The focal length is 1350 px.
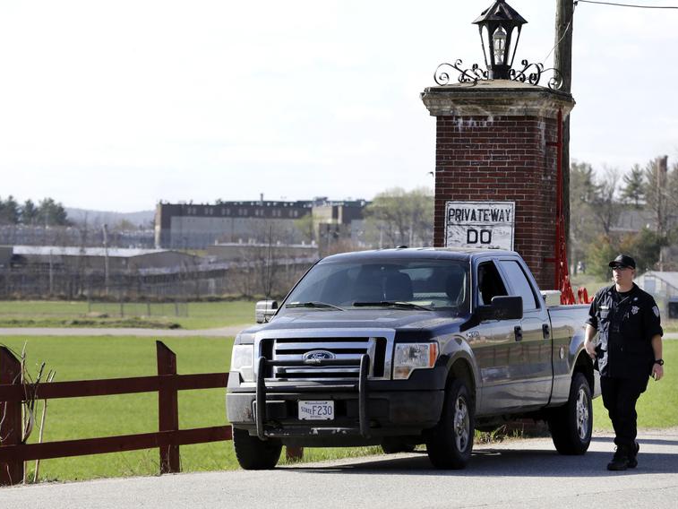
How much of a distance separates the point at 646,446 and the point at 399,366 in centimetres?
471

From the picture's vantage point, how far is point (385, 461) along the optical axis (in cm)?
1291

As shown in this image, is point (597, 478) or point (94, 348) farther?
point (94, 348)

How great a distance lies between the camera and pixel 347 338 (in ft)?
36.0

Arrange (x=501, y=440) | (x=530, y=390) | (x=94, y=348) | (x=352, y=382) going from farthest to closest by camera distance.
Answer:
1. (x=94, y=348)
2. (x=501, y=440)
3. (x=530, y=390)
4. (x=352, y=382)

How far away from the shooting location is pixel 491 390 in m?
12.2

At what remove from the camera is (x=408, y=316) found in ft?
37.6

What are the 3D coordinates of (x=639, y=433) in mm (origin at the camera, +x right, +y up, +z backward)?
(3775, -2248, -16919)

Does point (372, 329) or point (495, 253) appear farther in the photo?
point (495, 253)

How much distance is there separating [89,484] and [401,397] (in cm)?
271

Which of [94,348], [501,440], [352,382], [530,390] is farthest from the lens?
[94,348]

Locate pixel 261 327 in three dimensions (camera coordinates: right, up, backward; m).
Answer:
(-0.65, -0.62, -11.48)

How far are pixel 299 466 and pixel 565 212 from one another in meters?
6.79

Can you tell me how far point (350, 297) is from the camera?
12.2 m

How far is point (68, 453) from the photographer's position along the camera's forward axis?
1174 cm

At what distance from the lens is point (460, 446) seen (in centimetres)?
1153

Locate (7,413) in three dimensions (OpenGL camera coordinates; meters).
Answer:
(-2.86, -1.37, -11.69)

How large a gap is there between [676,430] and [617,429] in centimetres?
585

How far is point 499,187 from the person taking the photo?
16600mm

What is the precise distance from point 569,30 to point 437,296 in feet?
24.6

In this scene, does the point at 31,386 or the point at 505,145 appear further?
the point at 505,145

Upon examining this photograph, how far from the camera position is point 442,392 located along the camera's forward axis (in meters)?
11.0

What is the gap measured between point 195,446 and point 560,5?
11320mm
